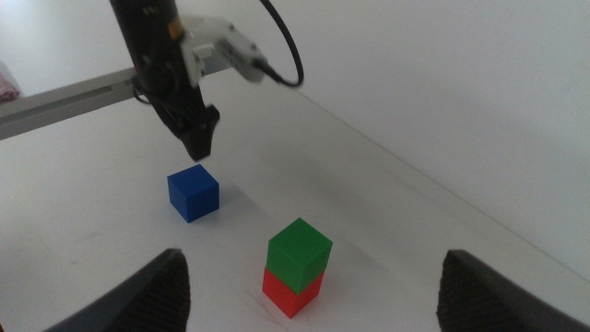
[INFO] distance camera to the green cube @ (300, 247): 44.4 cm
[INFO] the green cube @ (300, 247) lateral displacement: 0.3 cm left
